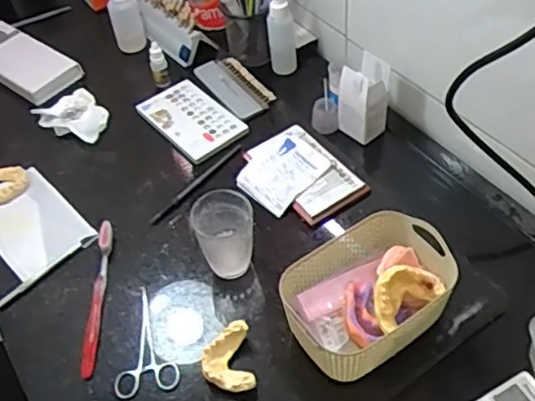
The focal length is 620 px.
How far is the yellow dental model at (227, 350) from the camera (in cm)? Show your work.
Edges: (233, 320), (233, 393)
Physical span across the view: about 7.4 cm
Span in the image = 393 - 320 = 73 px
Distance = focal length * physical span / span in the image = 620 * 7.4 / 73 = 62.8 cm
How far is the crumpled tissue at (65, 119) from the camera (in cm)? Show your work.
Edges: (31, 113), (109, 114)
Physical span across the view: about 11.5 cm
Span in the image = sqrt((109 - 31)^2 + (114 - 113)^2) = 78 px
Distance = focal length * physical span / span in the image = 620 * 11.5 / 78 = 91.4 cm
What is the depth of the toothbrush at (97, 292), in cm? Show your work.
Edges: (108, 221), (85, 380)
Physical span across the view: about 18.3 cm
Span in the image = sqrt((108 - 85)^2 + (380 - 221)^2) = 161 px
Distance = focal length * physical span / span in the image = 620 * 18.3 / 161 = 70.5 cm
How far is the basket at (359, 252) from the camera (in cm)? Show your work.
Edges: (296, 340), (446, 242)
Physical span across the view: about 18.6 cm
Span in the image = sqrt((446 - 296)^2 + (340 - 242)^2) = 179 px
Distance = focal length * physical span / span in the image = 620 * 18.6 / 179 = 64.4 cm
